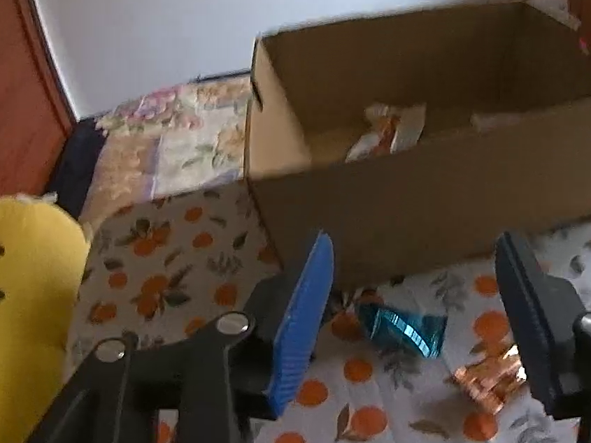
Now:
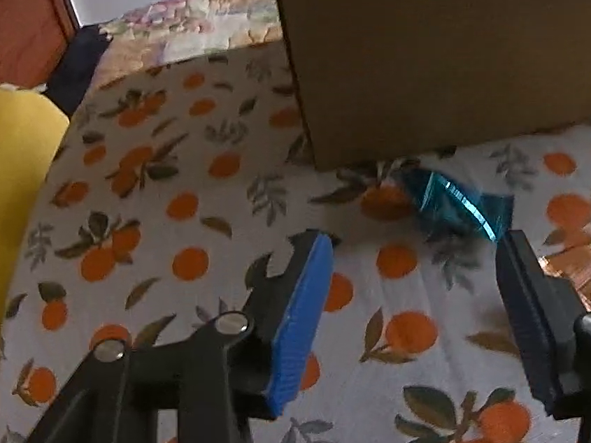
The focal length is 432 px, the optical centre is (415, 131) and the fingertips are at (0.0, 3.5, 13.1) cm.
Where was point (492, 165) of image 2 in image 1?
[432, 290]
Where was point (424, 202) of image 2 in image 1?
[373, 333]
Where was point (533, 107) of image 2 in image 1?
[471, 237]
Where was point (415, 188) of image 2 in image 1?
[368, 321]
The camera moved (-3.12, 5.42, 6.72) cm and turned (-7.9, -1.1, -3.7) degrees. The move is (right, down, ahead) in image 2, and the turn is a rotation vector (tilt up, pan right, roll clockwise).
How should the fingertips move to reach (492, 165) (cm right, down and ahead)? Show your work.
In image 1: (432, 290)
Lens distortion: small
Without the rotation = (432, 290) rotated by (7.9, 1.1, 3.7) degrees = (431, 226)
Parallax in x = 431 - 492 = -61 px
Pixels from centre = 431 - 415 = 16 px
Depth = (focal length * move right - pixels from centre * move ahead) / parallax = (432 * (-3.12) - 16 * 6.72) / (-61) = (-1347.84 - 107.52) / (-61) = -1455.36 / (-61) = 23.9 cm
Right of the camera = (x - centre x) * depth / focal length = (492 - 415) * 23.9 / 432 = 4.3 cm
Down from the camera = (y - centre y) * depth / focal length = (165 - 131) * 23.9 / 432 = 1.9 cm
From the fingertips = (right, down, depth) - fingertips = (4.3, 1.9, 23.9) - (0.0, 3.5, 13.1) = (4.3, -1.6, 10.8) cm
Between the fingers? no
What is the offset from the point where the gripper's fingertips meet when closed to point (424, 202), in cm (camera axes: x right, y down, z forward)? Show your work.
In image 1: (373, 333)
Lens distortion: too large to triangulate
Depth by eye: about 19.1 cm
Right of the camera = (x - centre x) * depth / focal length = (424 - 415) * 19.1 / 432 = 0.4 cm
Down from the camera = (y - centre y) * depth / focal length = (202 - 131) * 19.1 / 432 = 3.1 cm
From the fingertips = (right, down, depth) - fingertips = (0.4, 3.1, 19.1) - (0.0, 3.5, 13.1) = (0.4, -0.4, 6.0) cm
Between the fingers? no
